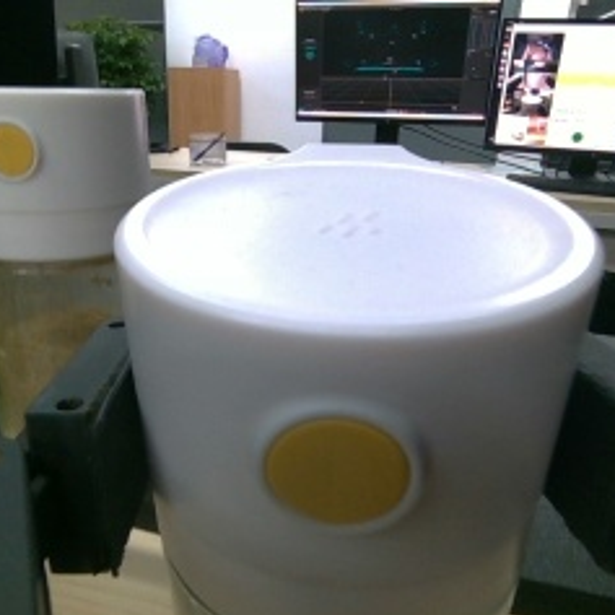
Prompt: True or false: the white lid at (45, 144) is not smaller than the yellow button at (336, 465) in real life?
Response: true

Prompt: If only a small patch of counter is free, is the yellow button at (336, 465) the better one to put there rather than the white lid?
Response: yes

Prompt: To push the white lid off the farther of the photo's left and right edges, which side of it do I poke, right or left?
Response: left

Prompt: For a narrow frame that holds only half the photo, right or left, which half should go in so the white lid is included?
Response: left

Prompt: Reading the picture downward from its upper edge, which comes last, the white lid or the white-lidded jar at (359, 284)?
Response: the white-lidded jar

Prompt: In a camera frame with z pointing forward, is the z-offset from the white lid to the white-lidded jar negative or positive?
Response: negative

